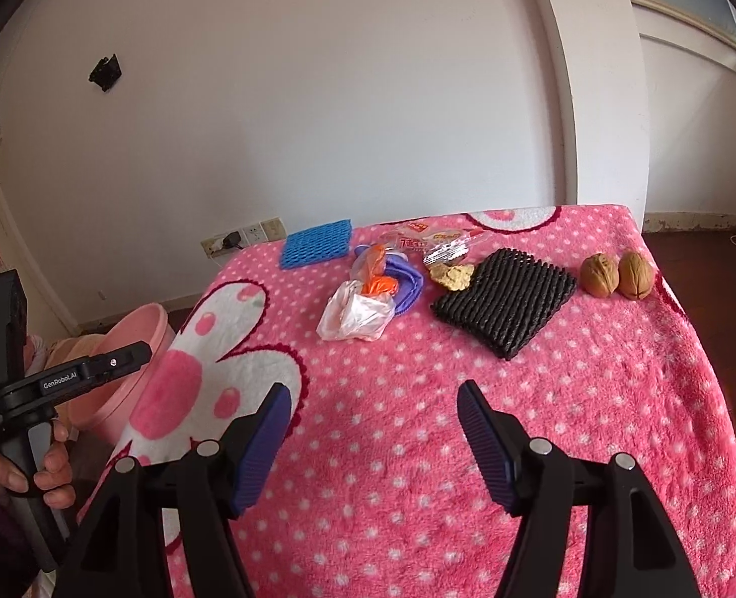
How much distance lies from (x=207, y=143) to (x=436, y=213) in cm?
84.4

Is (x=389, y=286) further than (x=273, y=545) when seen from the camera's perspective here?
Yes

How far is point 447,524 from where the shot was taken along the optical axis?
0.401 ft

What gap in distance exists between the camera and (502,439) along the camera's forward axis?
0.253ft

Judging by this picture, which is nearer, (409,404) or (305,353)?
(409,404)

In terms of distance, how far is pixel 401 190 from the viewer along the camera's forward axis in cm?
93.5

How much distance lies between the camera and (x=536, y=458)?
0.220 ft

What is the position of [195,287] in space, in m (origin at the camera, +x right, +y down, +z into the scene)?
(-0.874, -0.062, 1.397)

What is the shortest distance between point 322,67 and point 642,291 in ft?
3.016

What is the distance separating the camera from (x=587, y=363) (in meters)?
0.162

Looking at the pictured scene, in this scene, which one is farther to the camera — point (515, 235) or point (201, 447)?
point (515, 235)

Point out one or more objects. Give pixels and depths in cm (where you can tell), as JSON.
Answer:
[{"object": "clear printed snack packet", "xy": [437, 243]}, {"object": "blue foam net", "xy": [318, 251]}, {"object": "crumpled white-and-orange plastic bag", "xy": [356, 314], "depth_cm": 20.9}, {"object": "black foam fruit net", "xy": [507, 301]}, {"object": "tan crumbly scrap", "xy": [452, 276], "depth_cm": 23.4}, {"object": "purple plastic wrapper", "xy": [408, 281], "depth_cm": 25.0}]

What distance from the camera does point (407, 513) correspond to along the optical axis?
13.4 centimetres

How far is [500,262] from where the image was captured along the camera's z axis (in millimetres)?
240

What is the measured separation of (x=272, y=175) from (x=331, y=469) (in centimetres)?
99.7

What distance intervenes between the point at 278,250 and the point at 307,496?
0.314 m

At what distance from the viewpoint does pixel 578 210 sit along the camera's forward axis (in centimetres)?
26.6

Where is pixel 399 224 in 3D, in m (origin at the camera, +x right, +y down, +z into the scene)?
(0.036, -0.085, 0.344)
